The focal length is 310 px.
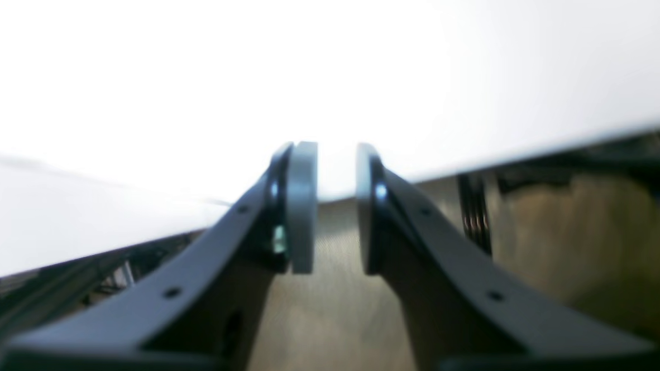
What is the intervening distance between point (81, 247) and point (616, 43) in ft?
1.261

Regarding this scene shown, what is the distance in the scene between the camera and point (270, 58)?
16.8cm

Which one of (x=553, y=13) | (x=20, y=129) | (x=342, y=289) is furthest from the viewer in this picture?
(x=342, y=289)

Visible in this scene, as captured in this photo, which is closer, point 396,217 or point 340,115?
point 396,217

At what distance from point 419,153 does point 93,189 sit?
182mm

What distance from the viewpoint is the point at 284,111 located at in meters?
0.172

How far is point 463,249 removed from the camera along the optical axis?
0.223 ft

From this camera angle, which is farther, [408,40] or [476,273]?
[408,40]

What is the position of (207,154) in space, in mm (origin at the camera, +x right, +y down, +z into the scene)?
(-65, -16, 164)

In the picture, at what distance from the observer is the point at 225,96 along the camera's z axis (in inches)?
6.44

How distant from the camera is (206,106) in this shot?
0.531 ft

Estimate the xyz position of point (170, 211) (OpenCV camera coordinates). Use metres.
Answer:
(-0.084, 0.014, 0.162)

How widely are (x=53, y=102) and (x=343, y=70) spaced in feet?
0.475

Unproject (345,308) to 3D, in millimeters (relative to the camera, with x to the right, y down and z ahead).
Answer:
(45, 363, 899)

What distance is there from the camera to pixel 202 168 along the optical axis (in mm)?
164

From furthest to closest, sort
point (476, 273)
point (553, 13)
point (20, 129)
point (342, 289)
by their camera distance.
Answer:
1. point (342, 289)
2. point (553, 13)
3. point (20, 129)
4. point (476, 273)

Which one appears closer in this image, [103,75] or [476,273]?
[476,273]

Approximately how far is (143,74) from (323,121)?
0.309ft

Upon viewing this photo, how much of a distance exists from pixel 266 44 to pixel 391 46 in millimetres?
74

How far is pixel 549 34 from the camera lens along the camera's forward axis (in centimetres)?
21.5

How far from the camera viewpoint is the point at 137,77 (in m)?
0.152

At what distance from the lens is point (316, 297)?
0.870 meters
